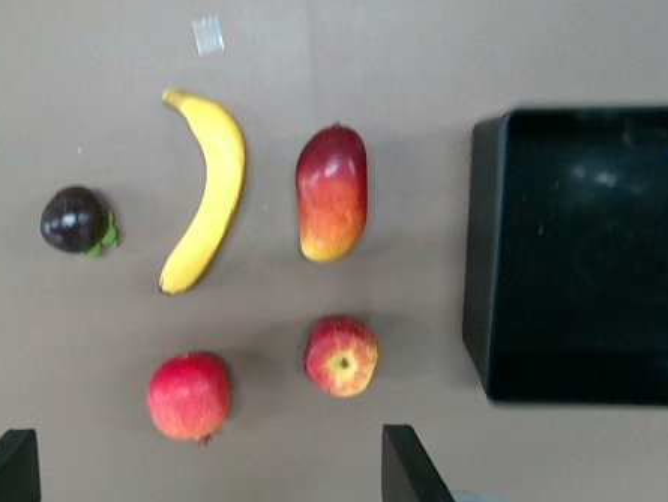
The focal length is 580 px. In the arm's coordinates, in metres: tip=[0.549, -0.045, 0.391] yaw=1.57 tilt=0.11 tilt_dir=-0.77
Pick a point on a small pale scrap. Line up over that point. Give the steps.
Small pale scrap: at (207, 35)
Going straight down, the gripper lands at: (271, 216)
Error right in the image ~ -0.054 m
Error up in the image ~ 0.169 m
Image right, in the arm's axes = (cos(yaw), sin(yaw)) = (cos(1.57), sin(1.57)) = (0.001, 1.000)
Image up, in the arm's axes = (-sin(yaw), cos(yaw)) = (-1.000, 0.001)
Move = error right * image right + error up * image up = -0.054 * (0.001, 1.000) + 0.169 * (-1.000, 0.001) = (-0.169, -0.054) m
Target = tip + move = (0.549, -0.045) + (-0.169, -0.054) = (0.380, -0.099) m
Length of the move = sqrt((-0.169)**2 + (-0.054)**2) = 0.177 m
Lined up already (within 0.02 m)? 0.177 >= 0.02, so no
